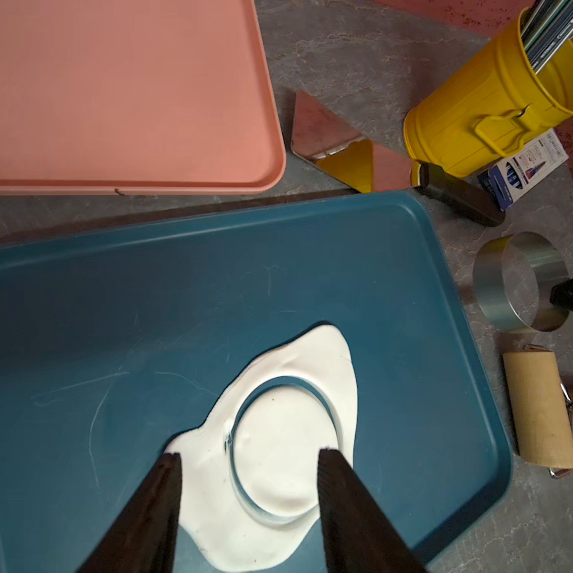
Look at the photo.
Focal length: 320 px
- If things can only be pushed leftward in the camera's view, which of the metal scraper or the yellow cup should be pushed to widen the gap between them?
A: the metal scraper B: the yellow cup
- A: the metal scraper
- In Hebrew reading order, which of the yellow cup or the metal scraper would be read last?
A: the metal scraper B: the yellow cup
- A: the metal scraper
